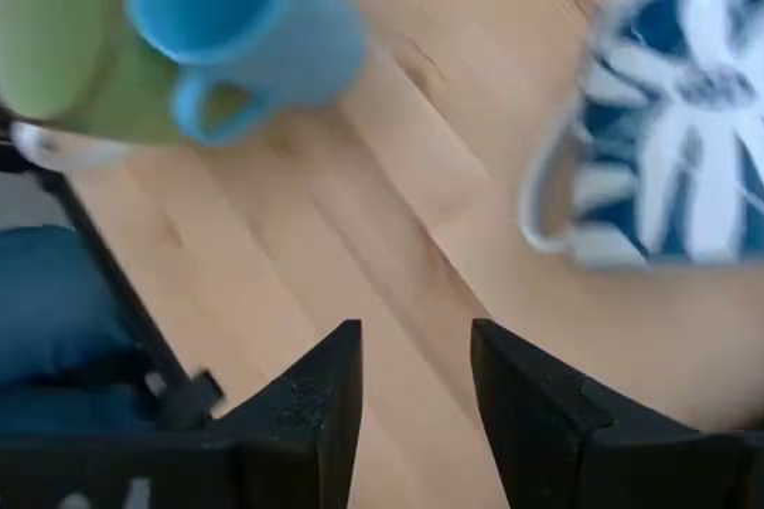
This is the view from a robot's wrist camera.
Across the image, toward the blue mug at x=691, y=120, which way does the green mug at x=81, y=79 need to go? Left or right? Right
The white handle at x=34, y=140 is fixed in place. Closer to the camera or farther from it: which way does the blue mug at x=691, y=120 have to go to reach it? Farther
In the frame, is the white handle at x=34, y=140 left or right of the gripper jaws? Left
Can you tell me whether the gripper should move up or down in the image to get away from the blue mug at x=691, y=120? Down
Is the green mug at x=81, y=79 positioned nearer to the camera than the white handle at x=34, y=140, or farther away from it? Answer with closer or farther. Closer
